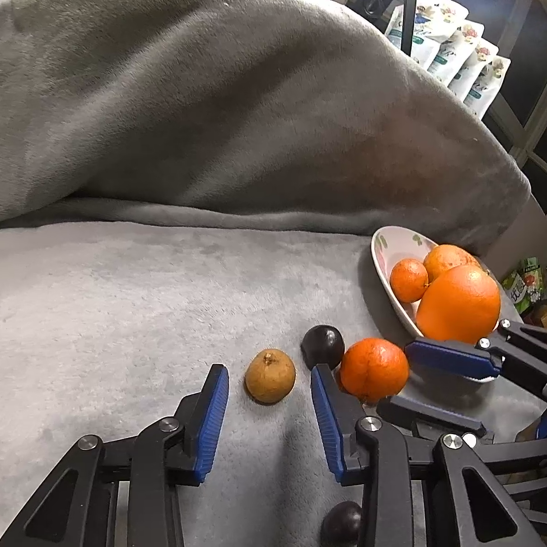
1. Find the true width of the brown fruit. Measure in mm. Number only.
28
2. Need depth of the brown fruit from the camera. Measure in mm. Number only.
129
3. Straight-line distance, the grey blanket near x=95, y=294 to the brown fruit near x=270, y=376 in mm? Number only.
111
